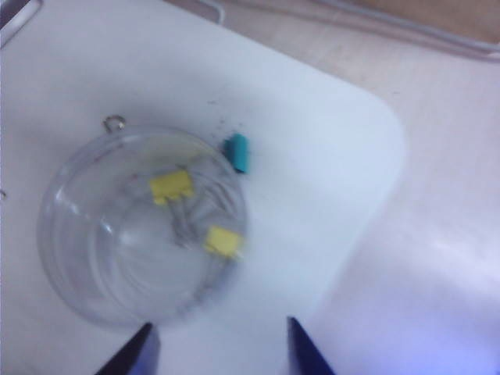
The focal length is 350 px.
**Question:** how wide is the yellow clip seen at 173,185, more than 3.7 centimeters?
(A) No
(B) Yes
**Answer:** (A) No

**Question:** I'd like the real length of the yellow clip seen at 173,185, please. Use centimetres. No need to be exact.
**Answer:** 3 centimeters

